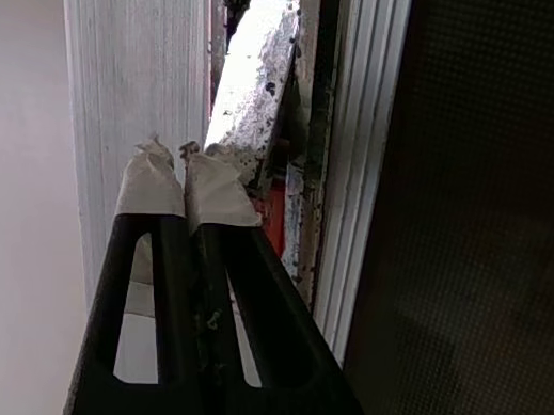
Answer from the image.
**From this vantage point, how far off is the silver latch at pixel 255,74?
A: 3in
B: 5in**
B: 5in

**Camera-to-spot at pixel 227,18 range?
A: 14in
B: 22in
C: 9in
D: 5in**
D: 5in

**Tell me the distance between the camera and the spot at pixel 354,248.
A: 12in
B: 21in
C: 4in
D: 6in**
D: 6in

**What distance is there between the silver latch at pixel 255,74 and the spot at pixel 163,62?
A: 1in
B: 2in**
A: 1in

